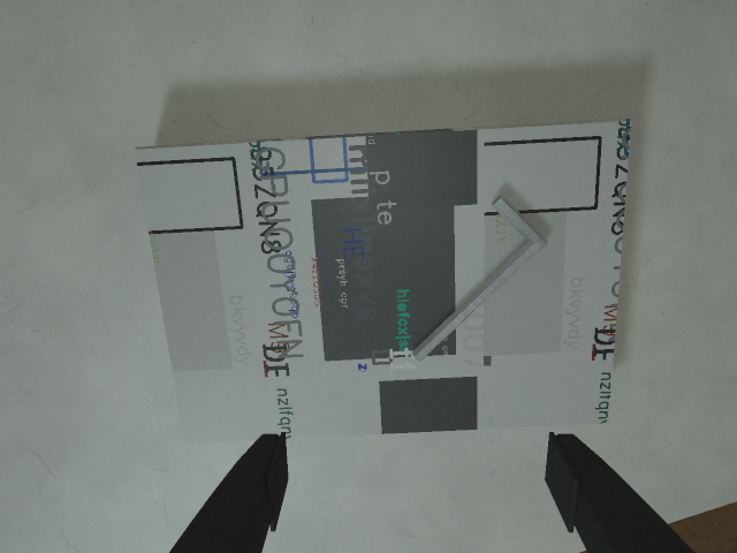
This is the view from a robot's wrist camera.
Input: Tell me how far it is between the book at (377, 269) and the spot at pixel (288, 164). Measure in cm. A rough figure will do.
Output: The distance of the book at (377, 269) from the spot at pixel (288, 164) is about 6 centimetres.
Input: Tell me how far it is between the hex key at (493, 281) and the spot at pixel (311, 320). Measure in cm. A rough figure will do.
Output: The distance of the hex key at (493, 281) from the spot at pixel (311, 320) is about 9 centimetres.
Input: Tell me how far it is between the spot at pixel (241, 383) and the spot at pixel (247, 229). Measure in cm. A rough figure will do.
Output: The distance of the spot at pixel (241, 383) from the spot at pixel (247, 229) is about 8 centimetres.
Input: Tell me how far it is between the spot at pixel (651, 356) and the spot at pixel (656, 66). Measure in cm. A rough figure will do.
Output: The distance of the spot at pixel (651, 356) from the spot at pixel (656, 66) is about 15 centimetres.
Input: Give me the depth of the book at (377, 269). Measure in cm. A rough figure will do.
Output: Looking through the camera, the book at (377, 269) is about 26 centimetres away.
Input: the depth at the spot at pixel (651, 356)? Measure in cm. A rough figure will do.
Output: The estimated depth of the spot at pixel (651, 356) from the camera is 30 centimetres.
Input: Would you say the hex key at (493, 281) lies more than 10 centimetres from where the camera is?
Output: Yes
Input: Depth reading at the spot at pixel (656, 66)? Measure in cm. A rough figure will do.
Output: The z-distance from the camera to the spot at pixel (656, 66) is 25 centimetres.
